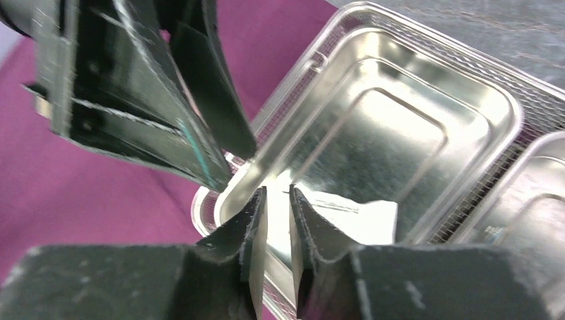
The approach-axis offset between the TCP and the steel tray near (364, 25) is eighteen centimetres.
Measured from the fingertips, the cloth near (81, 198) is thirty-nine centimetres away.
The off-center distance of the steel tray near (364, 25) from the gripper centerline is eight centimetres right.
